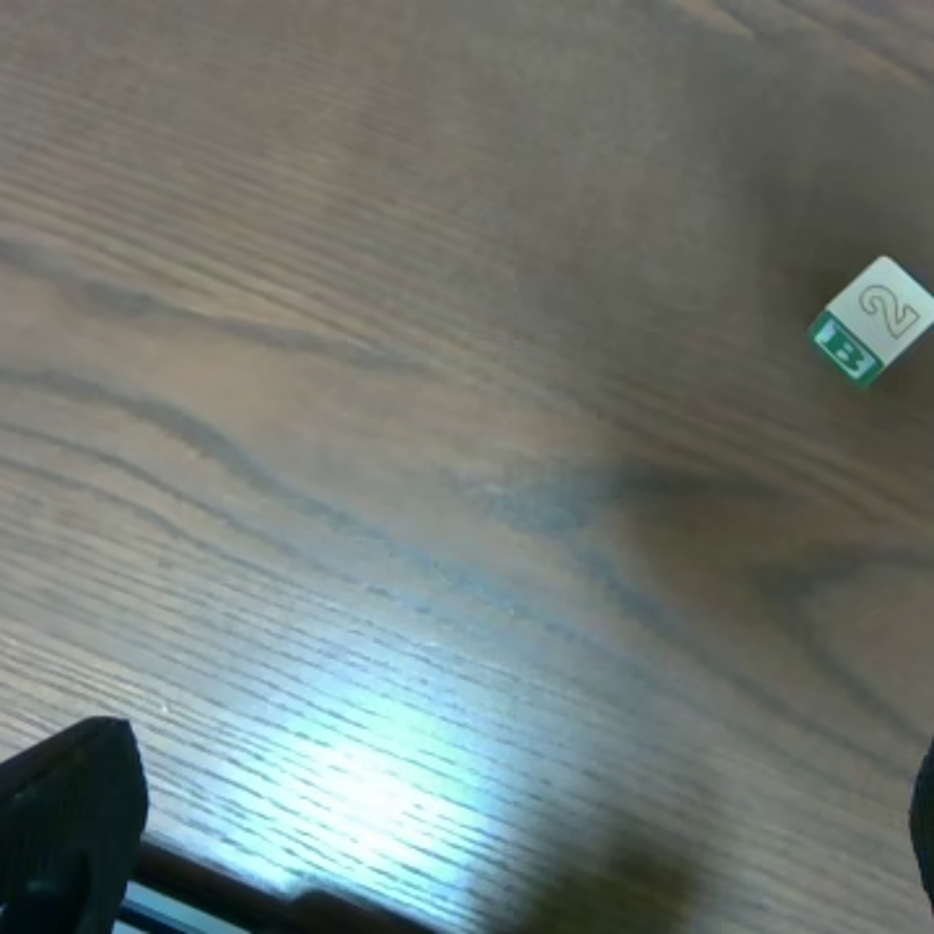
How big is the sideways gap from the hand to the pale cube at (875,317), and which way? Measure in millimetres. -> For the pale cube at (875,317): 126 mm to the right.
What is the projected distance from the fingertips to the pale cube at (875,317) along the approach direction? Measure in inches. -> Estimated 8.6 in.
